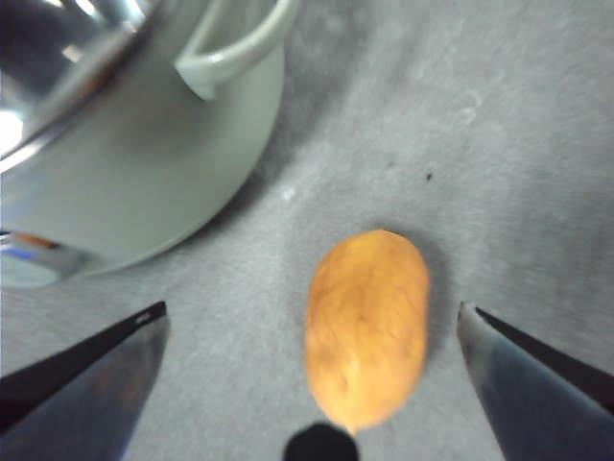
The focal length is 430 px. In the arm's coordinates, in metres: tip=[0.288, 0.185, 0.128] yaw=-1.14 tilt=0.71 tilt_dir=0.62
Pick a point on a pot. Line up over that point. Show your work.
Pot: at (144, 138)
Where the gripper would land: (333, 331)
Error right in the picture ≈ -0.070 m
Error up in the picture ≈ 0.070 m
Picture right, in the arm's axes = (cos(yaw), sin(yaw)) = (cos(-1.14), sin(-1.14)) = (0.418, -0.909)
Picture up, in the arm's axes = (-sin(yaw), cos(yaw)) = (0.909, 0.418)
Move = error right × picture right + error up × picture up = -0.070 × (0.418, -0.909) + 0.070 × (0.909, 0.418) = (0.034, 0.093) m
New position = tip + move = (0.288, 0.185) + (0.034, 0.093) = (0.322, 0.278) m
Distance to move = √(0.034² + 0.093²) = 0.099 m
Lined up before moving (within 0.02 m)? 0.099 ≥ 0.02, so no
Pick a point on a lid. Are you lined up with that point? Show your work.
Lid: at (52, 31)
Where the gripper would land: (333, 331)
Error right in the picture ≈ -0.183 m
Error up in the picture ≈ 0.190 m
Picture right, in the arm's axes = (cos(yaw), sin(yaw)) = (cos(-1.14), sin(-1.14)) = (0.418, -0.909)
Picture up, in the arm's axes = (-sin(yaw), cos(yaw)) = (0.909, 0.418)
Move = error right × picture right + error up × picture up = -0.183 × (0.418, -0.909) + 0.190 × (0.909, 0.418) = (0.096, 0.246) m
New position = tip + move = (0.288, 0.185) + (0.096, 0.246) = (0.384, 0.431) m
Distance to move = √(0.096² + 0.246²) = 0.264 m
Lined up (within 0.02 m)? 0.264 ≥ 0.02, so no
